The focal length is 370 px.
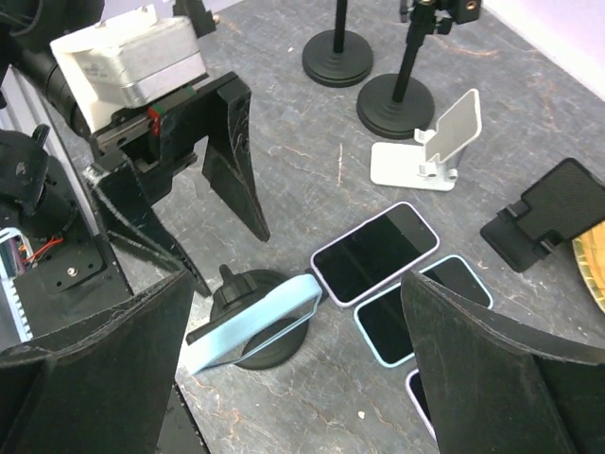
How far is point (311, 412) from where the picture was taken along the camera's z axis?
0.386m

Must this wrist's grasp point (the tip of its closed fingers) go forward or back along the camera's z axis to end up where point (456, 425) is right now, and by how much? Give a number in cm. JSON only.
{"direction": "back", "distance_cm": 5.0}

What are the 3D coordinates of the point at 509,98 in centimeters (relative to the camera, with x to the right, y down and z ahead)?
(31.0, -19.3, 54.6)

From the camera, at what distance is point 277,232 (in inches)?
18.48

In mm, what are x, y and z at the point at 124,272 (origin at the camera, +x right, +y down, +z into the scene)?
(-217, 55, 452)

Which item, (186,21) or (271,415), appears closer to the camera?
(186,21)

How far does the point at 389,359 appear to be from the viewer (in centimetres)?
39.4

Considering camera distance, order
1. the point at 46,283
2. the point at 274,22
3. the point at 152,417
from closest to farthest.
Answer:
the point at 152,417 < the point at 46,283 < the point at 274,22

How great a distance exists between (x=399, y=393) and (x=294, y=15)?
601 millimetres

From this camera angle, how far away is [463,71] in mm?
569

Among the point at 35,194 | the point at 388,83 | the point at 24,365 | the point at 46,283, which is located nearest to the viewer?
the point at 24,365

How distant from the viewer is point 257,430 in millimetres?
380

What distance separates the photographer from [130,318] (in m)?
0.097

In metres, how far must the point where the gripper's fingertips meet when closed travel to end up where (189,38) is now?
0.111

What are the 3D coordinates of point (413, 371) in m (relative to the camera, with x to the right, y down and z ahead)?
(0.120, 0.152, 0.390)

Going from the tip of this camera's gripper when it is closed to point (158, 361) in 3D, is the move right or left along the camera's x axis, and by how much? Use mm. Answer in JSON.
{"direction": "left", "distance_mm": 42}

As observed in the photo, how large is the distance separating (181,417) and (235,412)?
56 millimetres

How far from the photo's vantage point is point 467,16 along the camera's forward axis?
0.370 m

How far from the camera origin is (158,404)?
113 mm

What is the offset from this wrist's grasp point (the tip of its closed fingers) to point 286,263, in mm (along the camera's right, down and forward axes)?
(-15, 22, 303)

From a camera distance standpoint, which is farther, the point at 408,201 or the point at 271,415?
the point at 408,201

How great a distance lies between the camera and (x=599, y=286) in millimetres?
403

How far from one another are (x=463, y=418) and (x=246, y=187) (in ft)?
0.663

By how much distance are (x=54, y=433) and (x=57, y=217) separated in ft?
1.485

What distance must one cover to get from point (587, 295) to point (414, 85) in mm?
351

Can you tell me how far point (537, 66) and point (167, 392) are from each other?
682 millimetres
